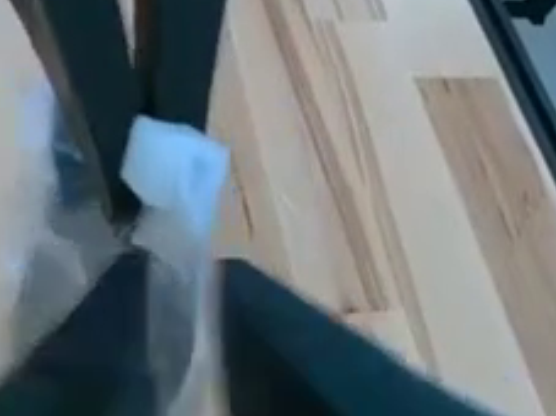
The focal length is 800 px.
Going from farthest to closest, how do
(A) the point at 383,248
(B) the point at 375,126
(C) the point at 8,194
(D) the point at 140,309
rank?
1. (B) the point at 375,126
2. (A) the point at 383,248
3. (C) the point at 8,194
4. (D) the point at 140,309

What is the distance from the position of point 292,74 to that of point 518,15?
1.320 ft

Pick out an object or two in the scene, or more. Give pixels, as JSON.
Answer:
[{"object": "clear bag", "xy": [175, 182]}]

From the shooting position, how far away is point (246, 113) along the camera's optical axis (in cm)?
36.9

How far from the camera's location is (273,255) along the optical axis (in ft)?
1.102

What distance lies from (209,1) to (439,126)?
30.2 centimetres

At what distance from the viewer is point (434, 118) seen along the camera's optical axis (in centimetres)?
40.1

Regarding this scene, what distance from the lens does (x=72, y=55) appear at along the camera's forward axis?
0.340 ft

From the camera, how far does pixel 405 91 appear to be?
0.405m

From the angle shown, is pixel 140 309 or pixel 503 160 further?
pixel 503 160

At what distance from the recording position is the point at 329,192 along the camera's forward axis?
36.0cm

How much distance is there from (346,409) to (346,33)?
36.3cm

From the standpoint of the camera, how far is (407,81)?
0.408m

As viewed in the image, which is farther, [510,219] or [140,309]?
[510,219]

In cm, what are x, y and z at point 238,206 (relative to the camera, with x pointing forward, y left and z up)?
(34.3, 1.8, 0.1)

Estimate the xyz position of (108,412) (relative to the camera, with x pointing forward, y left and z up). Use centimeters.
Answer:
(6.4, 1.4, -1.7)

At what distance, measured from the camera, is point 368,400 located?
0.230ft
